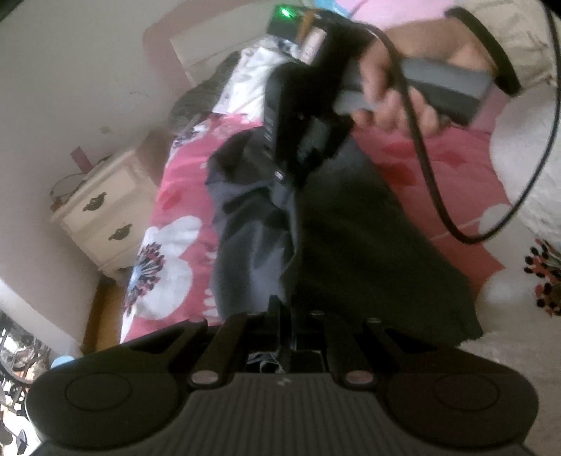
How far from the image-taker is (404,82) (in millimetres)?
121

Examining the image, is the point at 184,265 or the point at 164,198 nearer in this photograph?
the point at 184,265

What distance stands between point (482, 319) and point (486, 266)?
5.0 centimetres

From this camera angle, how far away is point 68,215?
885 millimetres

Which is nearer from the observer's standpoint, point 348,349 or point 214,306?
point 348,349

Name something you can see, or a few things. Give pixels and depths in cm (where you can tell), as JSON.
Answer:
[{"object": "pink flowered bed", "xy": [442, 181], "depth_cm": 24.8}, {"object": "dark garment", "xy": [351, 239]}]

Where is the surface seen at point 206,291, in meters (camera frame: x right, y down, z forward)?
(-0.078, 0.054, 0.259)

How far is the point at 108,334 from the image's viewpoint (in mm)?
999

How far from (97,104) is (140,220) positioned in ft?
2.27

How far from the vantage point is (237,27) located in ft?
2.84

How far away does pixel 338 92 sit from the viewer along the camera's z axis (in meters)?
0.17

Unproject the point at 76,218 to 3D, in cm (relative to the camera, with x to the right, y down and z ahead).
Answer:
(-92.0, -9.3, 90.7)

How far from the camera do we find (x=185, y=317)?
0.788ft

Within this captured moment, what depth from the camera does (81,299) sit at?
102.5 centimetres

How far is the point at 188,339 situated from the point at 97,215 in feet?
3.80

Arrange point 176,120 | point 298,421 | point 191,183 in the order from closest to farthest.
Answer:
1. point 298,421
2. point 191,183
3. point 176,120

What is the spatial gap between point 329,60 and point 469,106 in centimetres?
9.5

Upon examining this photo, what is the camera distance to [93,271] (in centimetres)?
117.6
